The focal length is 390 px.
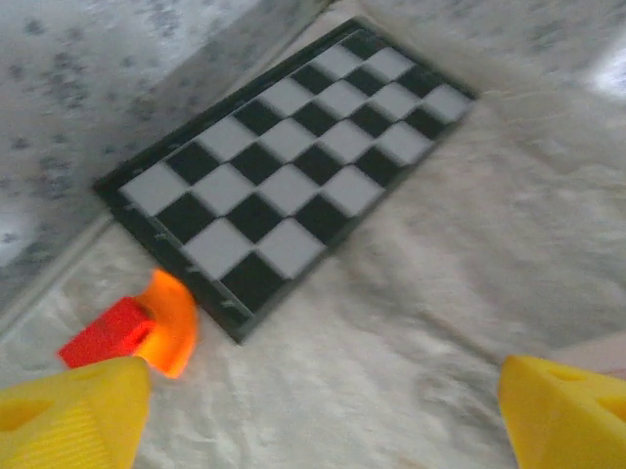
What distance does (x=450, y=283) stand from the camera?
0.354 m

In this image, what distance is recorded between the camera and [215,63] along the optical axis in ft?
1.509

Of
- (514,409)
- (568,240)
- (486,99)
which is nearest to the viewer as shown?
(514,409)

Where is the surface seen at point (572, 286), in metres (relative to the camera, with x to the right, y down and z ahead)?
(0.243, 0.049, 0.362)

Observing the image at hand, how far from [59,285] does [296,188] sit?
0.724ft

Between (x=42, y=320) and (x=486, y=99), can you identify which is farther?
(x=486, y=99)

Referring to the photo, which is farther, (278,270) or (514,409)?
(278,270)

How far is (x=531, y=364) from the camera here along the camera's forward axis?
0.082m

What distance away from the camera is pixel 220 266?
11.85 inches

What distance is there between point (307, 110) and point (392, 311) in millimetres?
210

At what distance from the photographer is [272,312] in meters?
0.328

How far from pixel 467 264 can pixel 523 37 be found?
0.349 meters

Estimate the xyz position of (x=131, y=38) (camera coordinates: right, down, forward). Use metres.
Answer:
(-0.165, -0.174, 0.337)

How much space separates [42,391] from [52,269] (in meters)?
0.324

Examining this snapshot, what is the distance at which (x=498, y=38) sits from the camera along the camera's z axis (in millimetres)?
520

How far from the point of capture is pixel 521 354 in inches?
12.94

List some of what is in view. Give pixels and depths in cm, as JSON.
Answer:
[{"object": "red block", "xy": [103, 335], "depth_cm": 28.0}, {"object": "black-and-white checkered board", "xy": [294, 166], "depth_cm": 35.0}]

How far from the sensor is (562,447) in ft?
0.230
